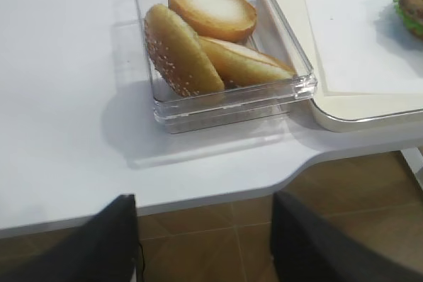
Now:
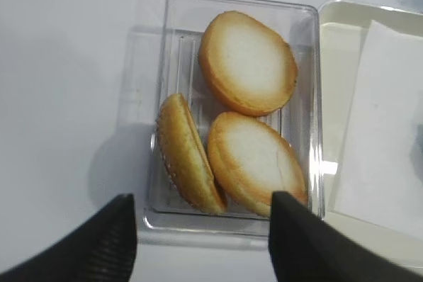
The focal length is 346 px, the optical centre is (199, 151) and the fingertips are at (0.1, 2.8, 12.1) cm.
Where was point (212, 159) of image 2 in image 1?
[206, 48]
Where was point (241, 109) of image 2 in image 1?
[215, 31]
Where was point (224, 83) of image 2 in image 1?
[195, 14]
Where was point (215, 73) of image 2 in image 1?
[184, 8]
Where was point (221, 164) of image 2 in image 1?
[216, 48]
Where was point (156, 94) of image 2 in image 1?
[144, 60]
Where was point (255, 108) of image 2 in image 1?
[226, 28]
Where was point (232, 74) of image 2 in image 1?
[199, 8]
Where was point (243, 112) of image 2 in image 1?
[218, 34]
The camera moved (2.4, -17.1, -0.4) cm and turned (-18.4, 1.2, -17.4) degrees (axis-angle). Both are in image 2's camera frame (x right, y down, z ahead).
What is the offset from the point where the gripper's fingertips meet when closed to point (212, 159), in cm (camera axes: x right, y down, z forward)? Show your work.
Same point in image 1: (206, 48)
Lens distortion: small
Corrected for the turn = (206, 48) rotated by (18.4, -1.2, 17.4) degrees = (254, -81)
Shift in y = -81 - 159 = -240 px
Pixels from centre = -81 - 151 = -232 px
Depth = (focal length · move down - pixels from centre · move ahead) / shift = (346 · (-17.1) - (-232) · (-0.4)) / (-240) = (-5916.6 - 92.8) / (-240) = -6009.4 / (-240) = 25.0 cm
Right of the camera = (x - centre x) · depth / focal length = (212 - 199) · 25.0 / 346 = 0.9 cm
Down from the camera = (y - centre y) · depth / focal length = (159 - 151) · 25.0 / 346 = 0.6 cm
Offset = (right, down, depth) - fingertips = (0.9, 0.6, 25.0) - (0.1, 2.8, 12.1) = (0.8, -2.2, 12.9) cm
Between the fingers? no
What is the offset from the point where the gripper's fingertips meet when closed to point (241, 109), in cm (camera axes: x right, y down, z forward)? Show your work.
Same point in image 1: (215, 31)
Lens distortion: small
Corrected for the turn = (215, 31) rotated by (18.4, -1.2, 17.4) degrees = (271, -100)
Shift in y = -100 - 109 = -209 px
Pixels from centre = -100 - 151 = -251 px
Depth = (focal length · move down - pixels from centre · move ahead) / shift = (346 · (-17.1) - (-251) · (-0.4)) / (-209) = (-5916.6 - 100.4) / (-209) = -6017 / (-209) = 28.8 cm
Right of the camera = (x - centre x) · depth / focal length = (241 - 199) · 28.8 / 346 = 3.5 cm
Down from the camera = (y - centre y) · depth / focal length = (109 - 151) · 28.8 / 346 = -3.5 cm
Offset = (right, down, depth) - fingertips = (3.5, -3.5, 28.8) - (0.1, 2.8, 12.1) = (3.4, -6.3, 16.7) cm
Between the fingers? no
